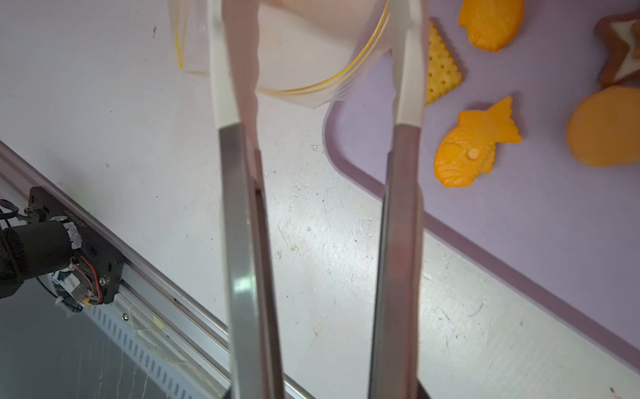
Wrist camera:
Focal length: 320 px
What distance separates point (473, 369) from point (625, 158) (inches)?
Around 6.6 inches.
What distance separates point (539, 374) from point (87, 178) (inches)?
Around 20.4 inches.
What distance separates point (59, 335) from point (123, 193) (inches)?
Around 10.8 inches.
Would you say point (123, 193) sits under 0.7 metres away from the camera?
yep
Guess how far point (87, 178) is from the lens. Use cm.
About 42.4 centimetres from the camera.
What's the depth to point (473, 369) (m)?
About 0.242 metres.
